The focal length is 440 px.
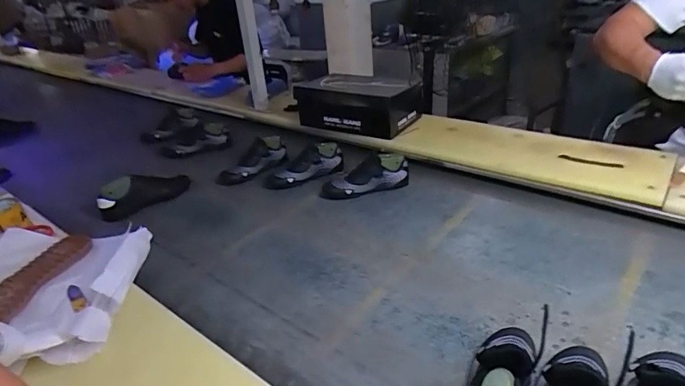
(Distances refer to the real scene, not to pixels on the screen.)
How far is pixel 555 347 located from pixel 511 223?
367 millimetres

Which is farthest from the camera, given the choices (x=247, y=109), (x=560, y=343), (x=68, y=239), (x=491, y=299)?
(x=247, y=109)

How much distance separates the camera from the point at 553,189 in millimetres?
1087

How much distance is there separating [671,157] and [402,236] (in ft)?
2.440

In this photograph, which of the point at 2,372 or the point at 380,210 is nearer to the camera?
the point at 2,372

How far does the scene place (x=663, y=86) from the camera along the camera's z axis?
1013 millimetres

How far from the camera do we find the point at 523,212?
3.418 feet

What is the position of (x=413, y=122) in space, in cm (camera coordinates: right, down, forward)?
(22.5, -22.3, 140.3)

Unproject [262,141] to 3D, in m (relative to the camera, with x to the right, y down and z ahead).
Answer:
(-0.229, -0.146, 1.263)

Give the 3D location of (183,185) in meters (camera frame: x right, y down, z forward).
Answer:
(-0.447, -0.022, 1.242)

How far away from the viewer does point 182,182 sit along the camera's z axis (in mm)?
1244

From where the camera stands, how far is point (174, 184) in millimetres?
1233

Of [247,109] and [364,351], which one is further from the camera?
[247,109]

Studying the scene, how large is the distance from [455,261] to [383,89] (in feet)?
2.207

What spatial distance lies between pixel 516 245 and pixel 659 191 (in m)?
0.353

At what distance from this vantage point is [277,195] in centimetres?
115.6

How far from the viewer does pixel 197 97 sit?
6.231 feet

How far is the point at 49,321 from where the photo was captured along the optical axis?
2.410 feet

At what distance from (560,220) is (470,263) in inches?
11.07

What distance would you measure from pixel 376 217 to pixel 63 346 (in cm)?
65.0

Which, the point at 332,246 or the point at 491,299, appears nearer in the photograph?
the point at 491,299

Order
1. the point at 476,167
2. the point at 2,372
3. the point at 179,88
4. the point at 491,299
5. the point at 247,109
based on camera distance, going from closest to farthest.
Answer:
the point at 2,372
the point at 491,299
the point at 476,167
the point at 247,109
the point at 179,88

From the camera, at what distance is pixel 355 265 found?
891 mm
